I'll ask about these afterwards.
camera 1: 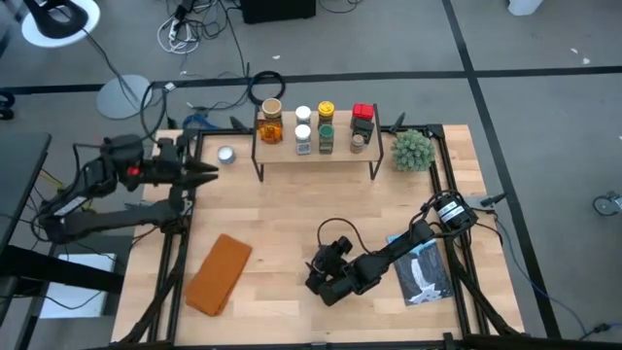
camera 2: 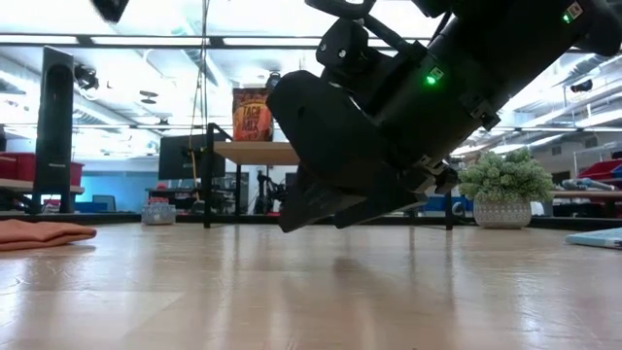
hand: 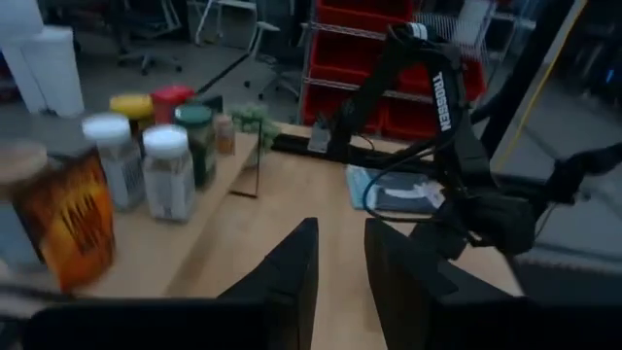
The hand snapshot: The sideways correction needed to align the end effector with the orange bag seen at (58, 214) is 8.2 in to the left.
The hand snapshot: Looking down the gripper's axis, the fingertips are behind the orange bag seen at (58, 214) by 4.8 in.
